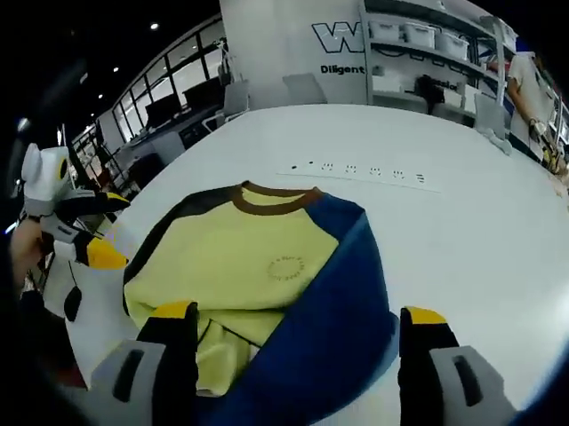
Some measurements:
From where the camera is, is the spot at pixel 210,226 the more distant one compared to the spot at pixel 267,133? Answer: no
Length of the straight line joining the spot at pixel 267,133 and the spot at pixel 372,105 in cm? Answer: approx. 151.5 centimeters
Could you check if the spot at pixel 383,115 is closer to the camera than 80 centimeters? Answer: yes
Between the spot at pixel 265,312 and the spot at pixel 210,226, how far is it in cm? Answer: approx. 15.5 centimeters
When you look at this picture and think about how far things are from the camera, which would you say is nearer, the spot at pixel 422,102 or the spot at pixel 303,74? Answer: the spot at pixel 422,102
